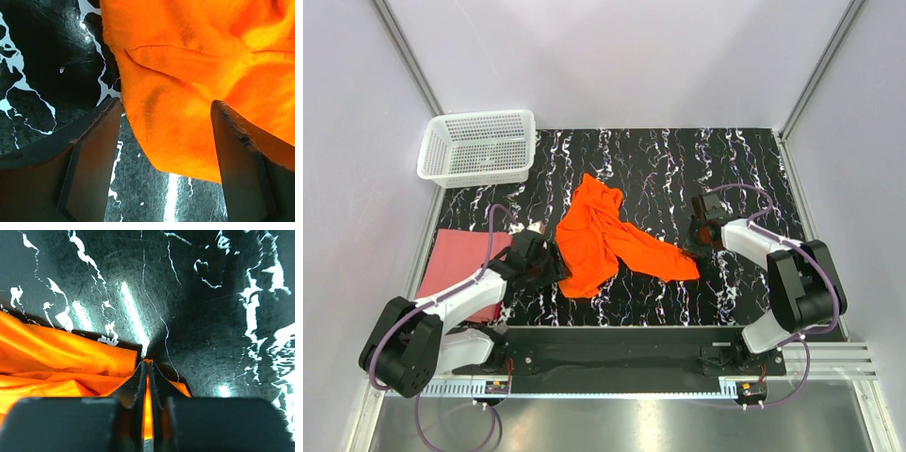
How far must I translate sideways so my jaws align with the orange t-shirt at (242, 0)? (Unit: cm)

4.3 to the right

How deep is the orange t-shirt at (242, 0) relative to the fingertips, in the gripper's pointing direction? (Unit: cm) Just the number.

5.3

